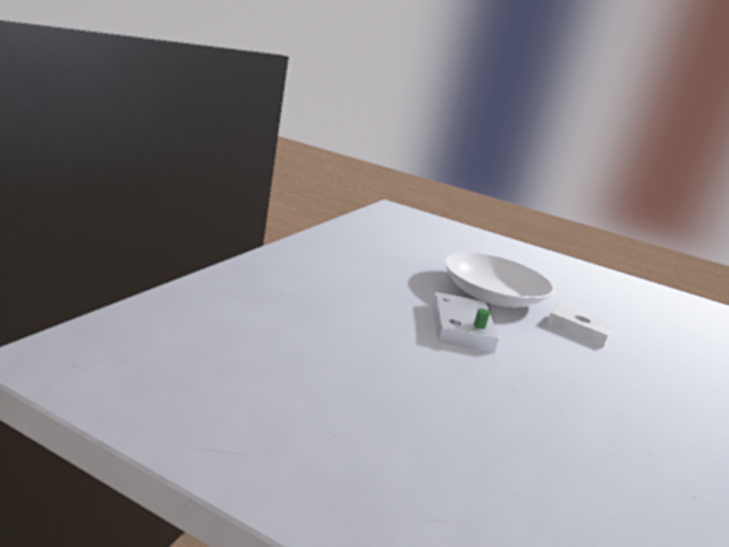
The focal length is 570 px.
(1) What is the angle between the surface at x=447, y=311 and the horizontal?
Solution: 1 deg
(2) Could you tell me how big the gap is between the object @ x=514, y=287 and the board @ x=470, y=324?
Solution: 0.01 meters
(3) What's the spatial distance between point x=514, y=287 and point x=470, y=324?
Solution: 0.18 meters
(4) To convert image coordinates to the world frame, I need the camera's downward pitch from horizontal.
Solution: 22 deg
